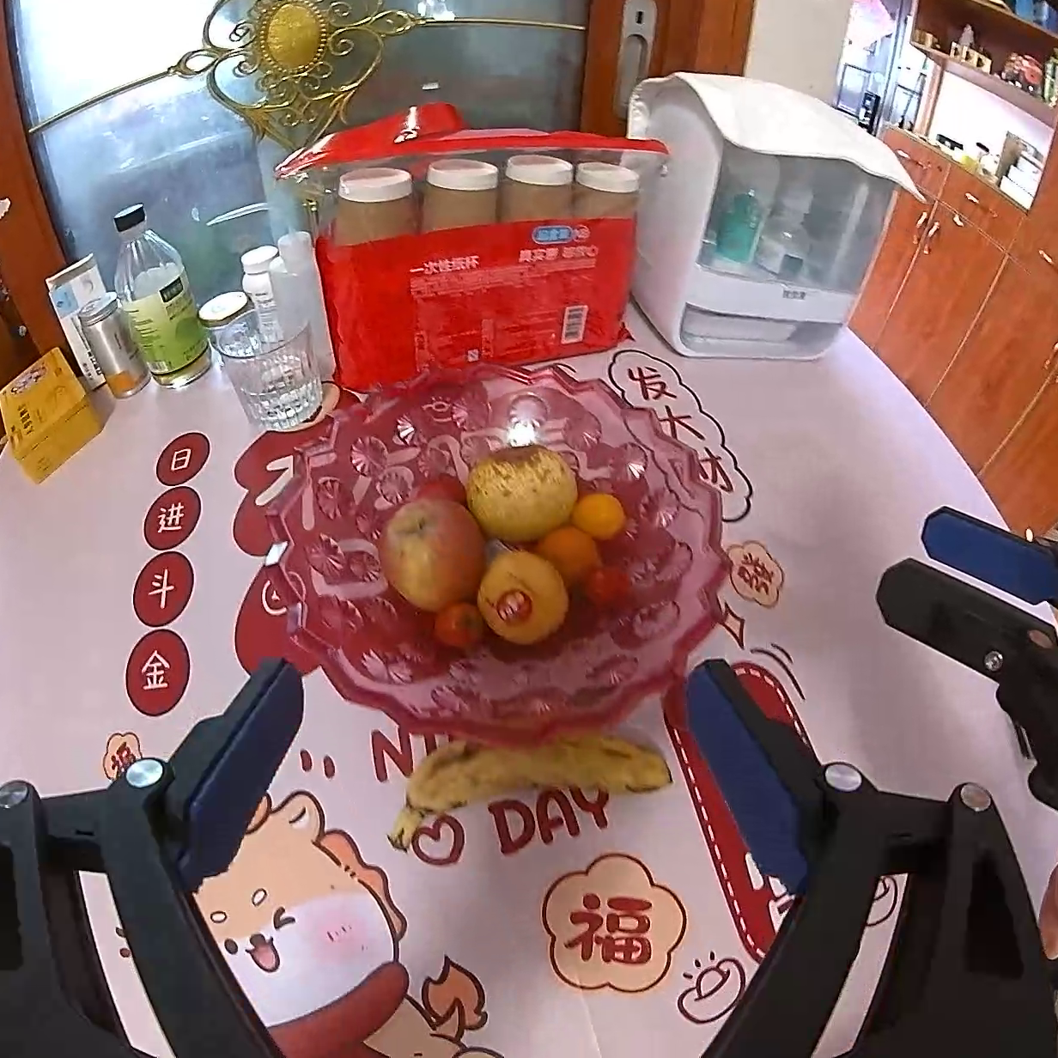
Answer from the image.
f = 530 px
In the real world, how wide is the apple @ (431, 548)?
6.3 cm
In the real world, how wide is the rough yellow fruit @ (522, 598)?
5.3 cm
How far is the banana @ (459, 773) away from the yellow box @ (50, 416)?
51.5 cm
